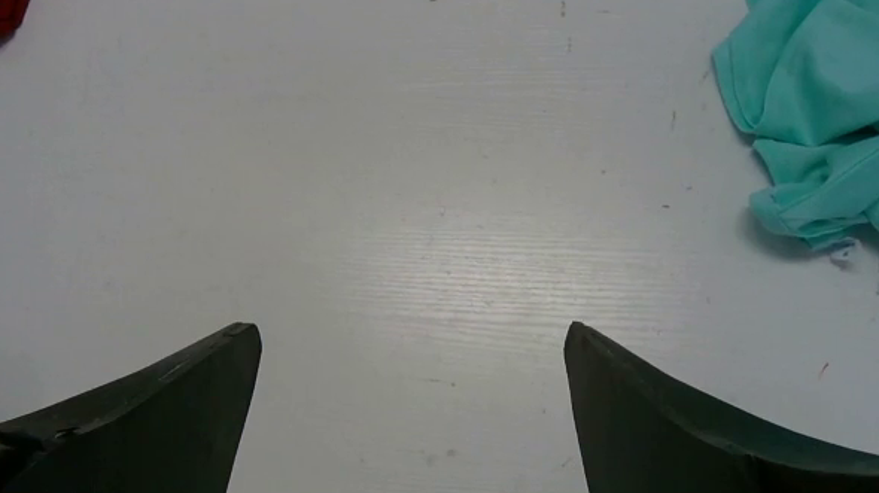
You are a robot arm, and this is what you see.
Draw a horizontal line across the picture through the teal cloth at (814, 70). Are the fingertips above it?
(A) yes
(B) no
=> (B) no
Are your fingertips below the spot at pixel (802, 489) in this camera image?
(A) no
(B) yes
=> (A) no
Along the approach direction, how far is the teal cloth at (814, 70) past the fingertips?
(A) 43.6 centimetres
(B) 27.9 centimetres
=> (B) 27.9 centimetres
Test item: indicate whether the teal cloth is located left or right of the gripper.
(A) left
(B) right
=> (B) right
